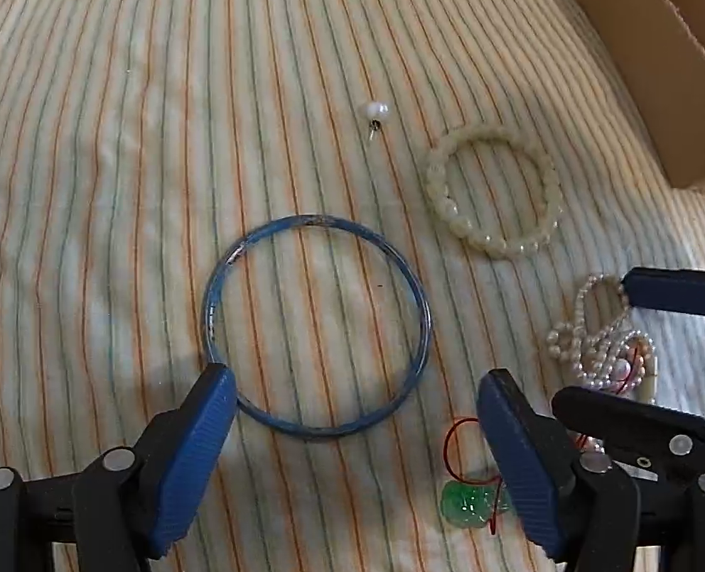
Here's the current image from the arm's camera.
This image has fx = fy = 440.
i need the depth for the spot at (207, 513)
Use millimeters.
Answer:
110 millimeters
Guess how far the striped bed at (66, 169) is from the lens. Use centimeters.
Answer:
13.0 centimeters
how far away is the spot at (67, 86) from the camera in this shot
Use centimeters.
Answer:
13.9 centimeters
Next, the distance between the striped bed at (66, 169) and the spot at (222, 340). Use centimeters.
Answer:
8.7 centimeters
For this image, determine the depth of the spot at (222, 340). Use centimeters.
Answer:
12.5 centimeters
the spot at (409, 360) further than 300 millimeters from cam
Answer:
No
